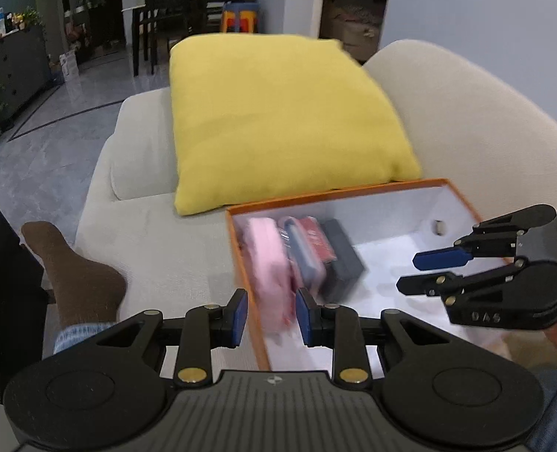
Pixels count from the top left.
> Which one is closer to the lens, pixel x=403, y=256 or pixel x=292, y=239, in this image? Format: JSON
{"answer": "pixel x=292, y=239"}
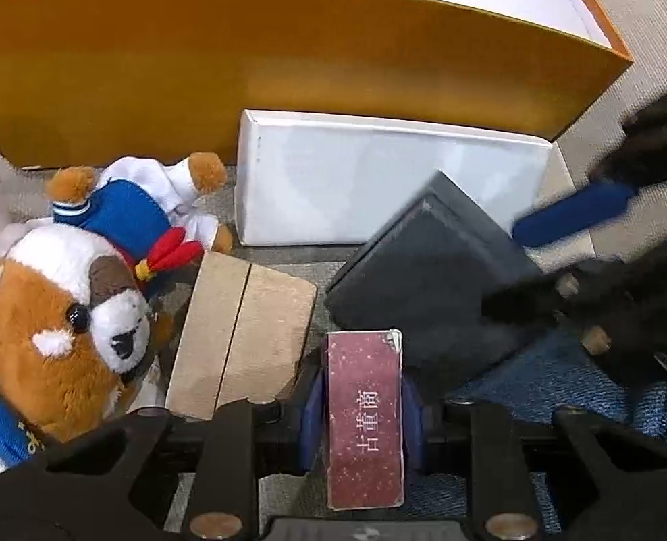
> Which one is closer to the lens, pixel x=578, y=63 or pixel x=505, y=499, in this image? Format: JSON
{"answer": "pixel x=505, y=499"}
